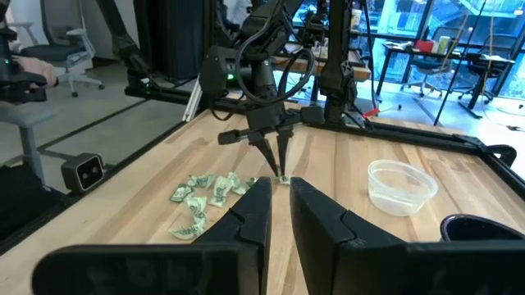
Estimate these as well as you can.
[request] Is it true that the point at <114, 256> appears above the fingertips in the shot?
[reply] no
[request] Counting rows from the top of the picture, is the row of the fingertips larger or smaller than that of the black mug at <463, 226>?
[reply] smaller
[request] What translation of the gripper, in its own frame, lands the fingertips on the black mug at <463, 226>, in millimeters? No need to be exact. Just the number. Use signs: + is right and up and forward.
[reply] [214, -131, 148]
